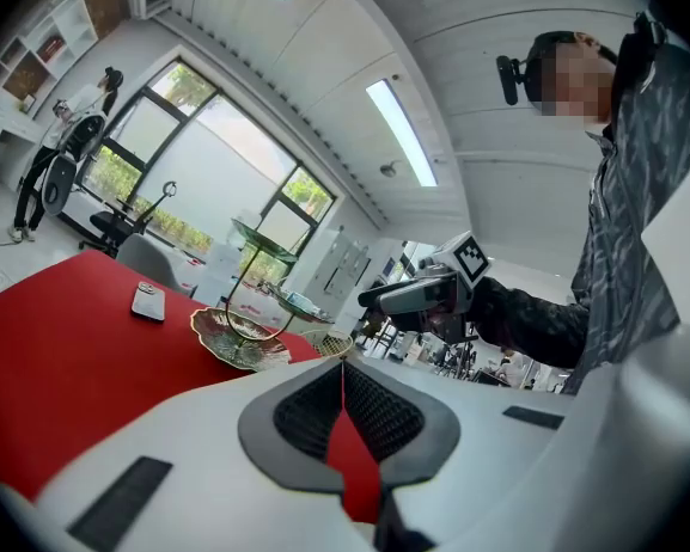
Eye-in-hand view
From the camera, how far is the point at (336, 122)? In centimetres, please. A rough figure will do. 196 cm
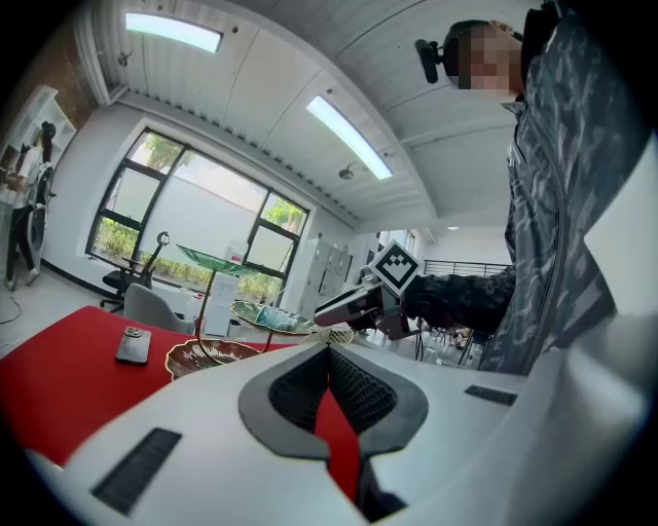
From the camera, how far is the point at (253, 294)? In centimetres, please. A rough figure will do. 274 cm
